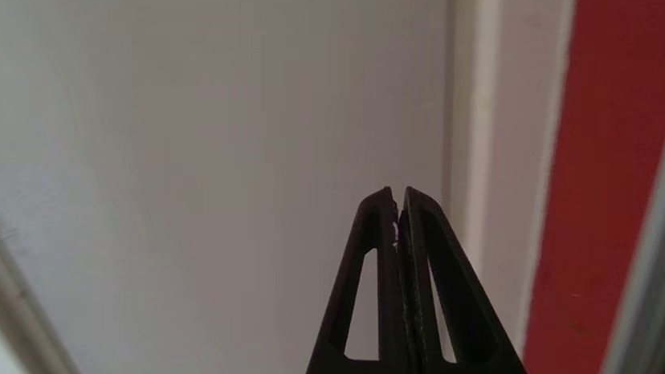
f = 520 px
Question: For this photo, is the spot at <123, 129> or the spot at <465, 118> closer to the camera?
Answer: The spot at <123, 129>.

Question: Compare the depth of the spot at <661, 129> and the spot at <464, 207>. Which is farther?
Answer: The spot at <464, 207>.

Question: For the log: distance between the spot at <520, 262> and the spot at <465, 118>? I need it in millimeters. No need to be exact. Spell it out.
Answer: Two hundred forty millimetres.

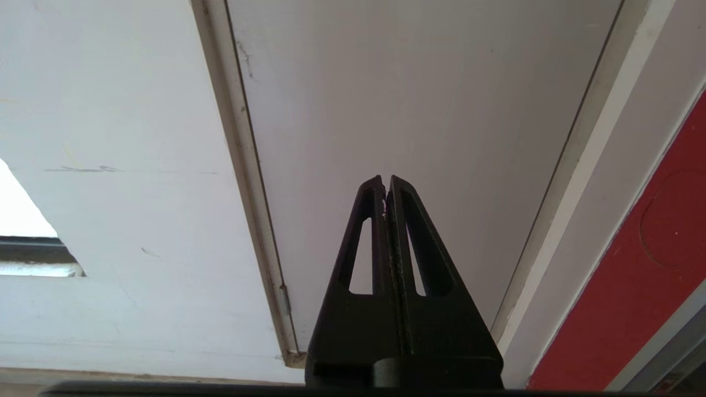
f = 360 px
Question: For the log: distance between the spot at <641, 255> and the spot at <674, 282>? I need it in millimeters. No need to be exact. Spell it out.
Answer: Sixty-seven millimetres.

